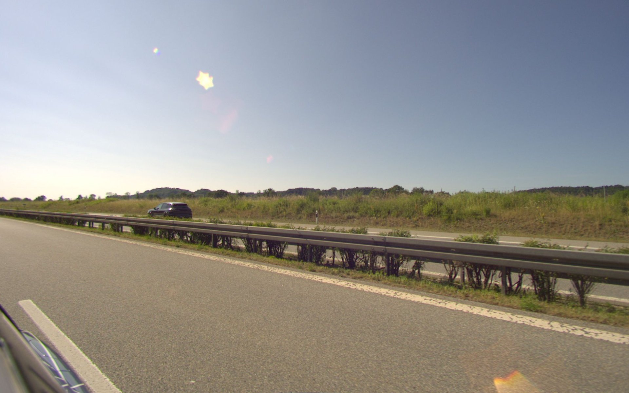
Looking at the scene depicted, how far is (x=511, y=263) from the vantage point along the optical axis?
462 centimetres

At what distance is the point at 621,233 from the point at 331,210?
18.7 m

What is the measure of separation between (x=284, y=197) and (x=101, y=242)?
1019 inches

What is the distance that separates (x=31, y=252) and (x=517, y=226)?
2286 centimetres

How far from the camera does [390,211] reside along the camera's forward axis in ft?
85.3

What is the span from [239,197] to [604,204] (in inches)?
1408

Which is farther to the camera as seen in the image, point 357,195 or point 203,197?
point 203,197

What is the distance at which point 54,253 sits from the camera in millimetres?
9341

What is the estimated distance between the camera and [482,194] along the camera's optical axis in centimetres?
2474

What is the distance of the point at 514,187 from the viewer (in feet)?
74.2

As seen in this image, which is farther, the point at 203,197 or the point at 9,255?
the point at 203,197

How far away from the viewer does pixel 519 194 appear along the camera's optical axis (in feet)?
75.1

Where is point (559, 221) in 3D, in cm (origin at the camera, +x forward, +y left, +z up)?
(1858, -1418, -146)

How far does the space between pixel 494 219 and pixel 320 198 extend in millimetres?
17643

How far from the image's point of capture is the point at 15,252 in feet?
31.7

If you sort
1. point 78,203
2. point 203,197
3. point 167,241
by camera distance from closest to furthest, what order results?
point 167,241
point 203,197
point 78,203

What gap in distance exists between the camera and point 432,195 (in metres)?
25.7

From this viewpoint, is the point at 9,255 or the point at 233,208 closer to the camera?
the point at 9,255

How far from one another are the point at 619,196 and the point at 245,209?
3096 centimetres

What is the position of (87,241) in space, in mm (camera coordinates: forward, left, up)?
(12147, 8237, -1659)

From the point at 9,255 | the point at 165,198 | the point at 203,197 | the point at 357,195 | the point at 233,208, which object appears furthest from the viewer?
the point at 165,198

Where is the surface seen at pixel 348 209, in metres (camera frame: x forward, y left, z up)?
(28.20, -3.32, -1.16)

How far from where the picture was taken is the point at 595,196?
67.7 ft
